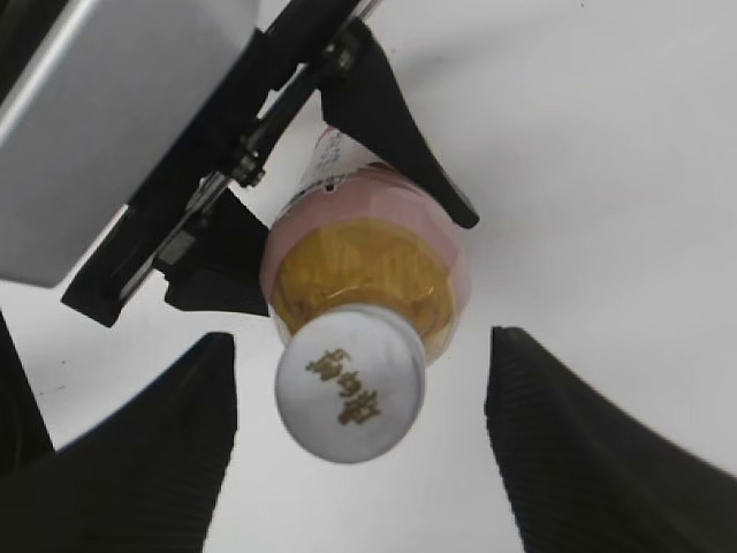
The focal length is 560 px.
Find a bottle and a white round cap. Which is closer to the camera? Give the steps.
Bottle: pixel (364, 270), depth ≈ 15.0 cm
White round cap: pixel (351, 369), depth ≈ 11.7 cm
Depths: 11.7 < 15.0
Closer: white round cap
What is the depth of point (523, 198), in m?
0.35
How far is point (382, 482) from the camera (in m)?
0.34
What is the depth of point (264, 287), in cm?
17.1
